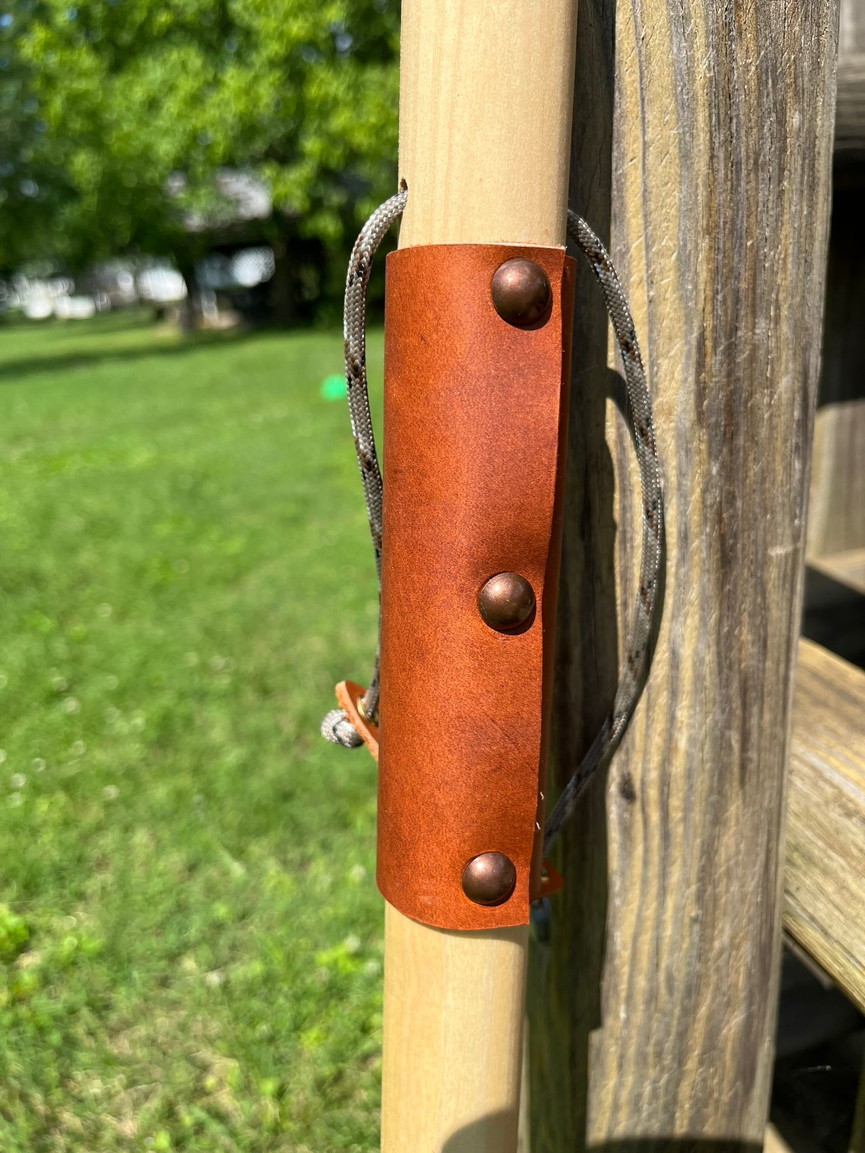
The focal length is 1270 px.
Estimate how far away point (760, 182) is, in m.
0.265
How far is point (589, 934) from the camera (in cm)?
31.0
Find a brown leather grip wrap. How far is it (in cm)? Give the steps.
Pixel: (442, 568)
Opposite edges: (455, 927), (474, 245)
Span in pixels = sqrt((474 - 455)^2 + (927 - 245)^2) = 682 px
True span ≈ 13.2 cm
Depth = focal length * true span / span in pixels = 1270 * 13.2 / 682 = 24.6 cm
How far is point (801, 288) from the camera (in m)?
0.276
